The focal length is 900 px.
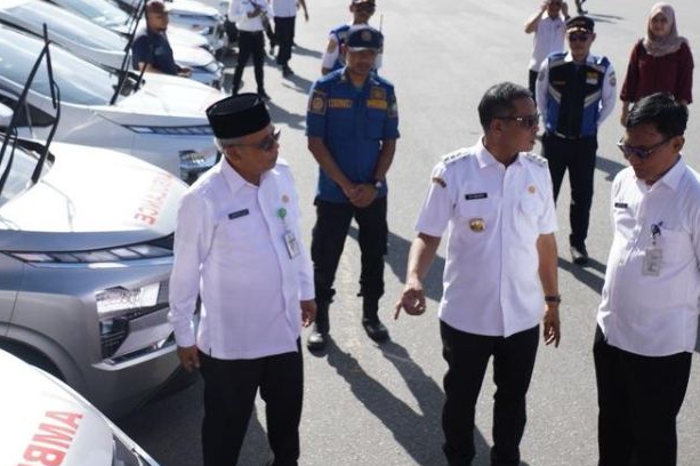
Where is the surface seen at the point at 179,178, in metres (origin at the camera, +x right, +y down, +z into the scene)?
(-1.18, -0.38, 6.26)

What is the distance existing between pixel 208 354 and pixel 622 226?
5.52 feet

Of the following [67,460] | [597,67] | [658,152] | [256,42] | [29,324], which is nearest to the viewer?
[67,460]

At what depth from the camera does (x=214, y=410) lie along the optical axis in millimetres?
3596

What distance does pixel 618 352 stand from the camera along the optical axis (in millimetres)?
3495

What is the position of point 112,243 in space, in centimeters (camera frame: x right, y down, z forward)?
(-106, 5, 406)

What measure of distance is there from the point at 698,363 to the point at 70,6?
27.4ft

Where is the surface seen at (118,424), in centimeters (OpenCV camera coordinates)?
(-110, 91, 434)

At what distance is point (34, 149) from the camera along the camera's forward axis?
509cm

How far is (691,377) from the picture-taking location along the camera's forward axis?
15.8 ft

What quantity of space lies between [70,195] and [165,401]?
115cm

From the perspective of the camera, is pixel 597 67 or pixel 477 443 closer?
pixel 477 443

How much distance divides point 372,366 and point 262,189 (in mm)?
1855

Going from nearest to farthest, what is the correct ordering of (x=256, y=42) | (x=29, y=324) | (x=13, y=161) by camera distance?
(x=29, y=324), (x=13, y=161), (x=256, y=42)

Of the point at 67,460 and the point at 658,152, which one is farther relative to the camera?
the point at 658,152

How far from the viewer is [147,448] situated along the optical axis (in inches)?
167

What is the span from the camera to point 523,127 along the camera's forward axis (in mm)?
3495

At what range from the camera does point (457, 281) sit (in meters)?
3.70

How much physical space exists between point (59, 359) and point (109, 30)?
670 centimetres

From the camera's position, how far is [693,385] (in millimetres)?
4711

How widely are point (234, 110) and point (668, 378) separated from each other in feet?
6.25

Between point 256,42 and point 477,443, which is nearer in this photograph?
point 477,443

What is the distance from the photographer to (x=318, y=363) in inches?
200
